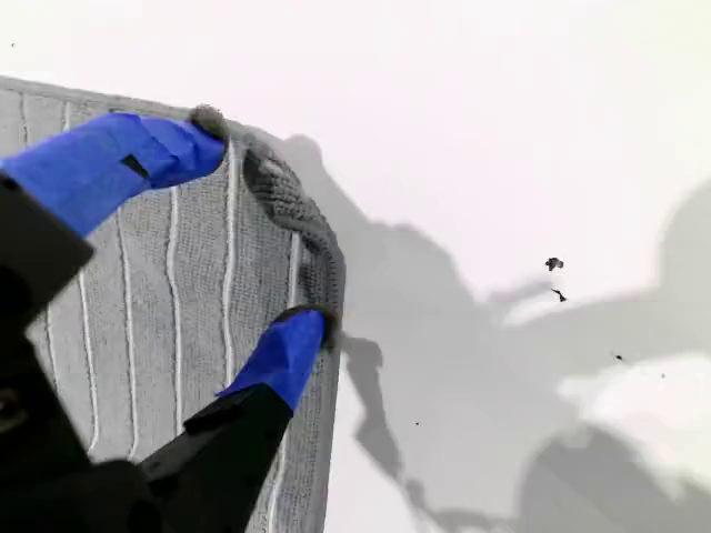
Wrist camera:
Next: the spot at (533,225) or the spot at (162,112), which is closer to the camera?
spot at (533,225)
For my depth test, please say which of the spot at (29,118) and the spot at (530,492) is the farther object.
spot at (29,118)
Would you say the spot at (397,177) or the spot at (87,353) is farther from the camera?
spot at (87,353)
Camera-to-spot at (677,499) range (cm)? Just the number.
13.3
